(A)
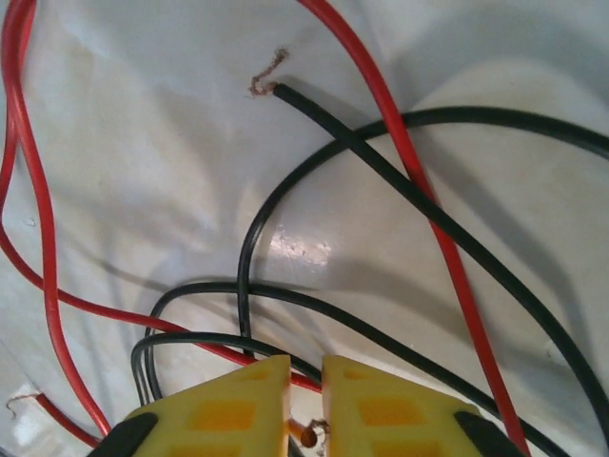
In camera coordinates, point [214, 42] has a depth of 90 mm.
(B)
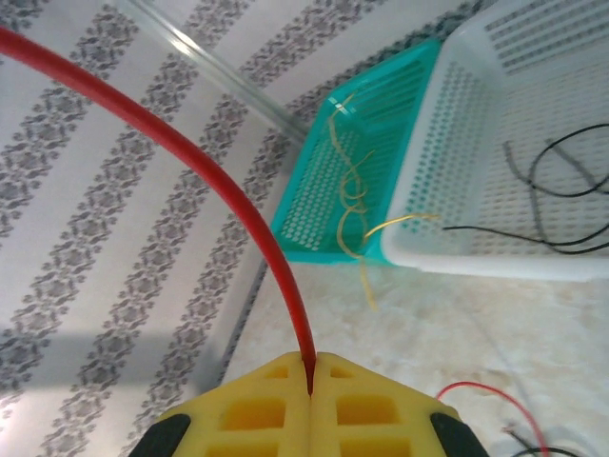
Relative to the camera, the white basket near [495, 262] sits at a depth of 306 mm.
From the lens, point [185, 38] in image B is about 770 mm away.
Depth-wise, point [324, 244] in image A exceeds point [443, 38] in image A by 25 mm.
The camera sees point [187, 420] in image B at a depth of 62 mm.
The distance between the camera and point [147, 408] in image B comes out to 733 mm.
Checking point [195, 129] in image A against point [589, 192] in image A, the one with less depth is point [589, 192] in image A.
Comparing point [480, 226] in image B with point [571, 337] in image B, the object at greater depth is point [480, 226] in image B.
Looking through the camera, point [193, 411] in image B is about 64 mm away.
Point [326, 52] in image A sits 80 mm from the camera.
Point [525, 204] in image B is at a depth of 415 mm.
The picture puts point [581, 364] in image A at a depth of 75 mm.
